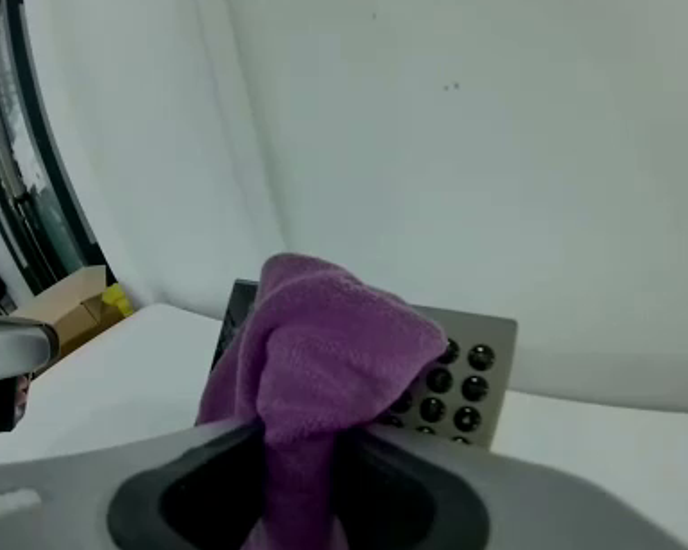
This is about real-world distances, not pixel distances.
The Euclidean distance from pixel (117, 382) to pixel (257, 421) measures 27.1 centimetres.
The distance from the camera to pixel (72, 434) is 16.0 centimetres.
Measured in 3D, the distance from pixel (357, 368) to pixel (334, 421) is 1.9 centimetres.
Of pixel (357, 368) and pixel (56, 199), the more distant from the viewpoint is pixel (56, 199).
From where the picture was taken, pixel (334, 421) is about 8.2 centimetres away.
The z-distance from the camera to pixel (257, 421) is 8.7 centimetres.
The range from the camera to pixel (506, 326) is 9.5 centimetres.
From the viewpoint of this photo, pixel (117, 382) is 22.6 centimetres away.
